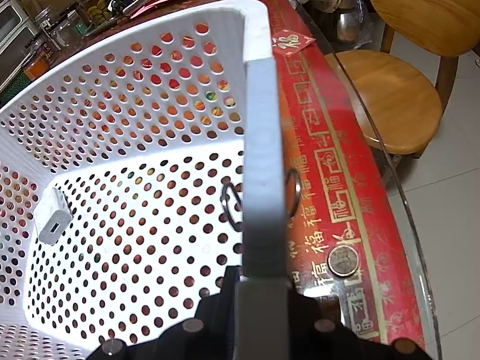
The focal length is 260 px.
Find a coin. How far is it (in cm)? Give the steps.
Location: (341, 259)
Opposite edges: (343, 244), (343, 277)
Apparent span = 277 - 244 = 33 px
Actual span ≈ 2.3 cm
Depth = focal length * actual span / apparent span = 260 * 2.3 / 33 = 18.1 cm
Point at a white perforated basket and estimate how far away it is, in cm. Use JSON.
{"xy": [141, 127], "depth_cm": 21.7}
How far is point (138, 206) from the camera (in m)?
0.224
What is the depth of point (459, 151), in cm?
97.4
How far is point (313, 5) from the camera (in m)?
0.689
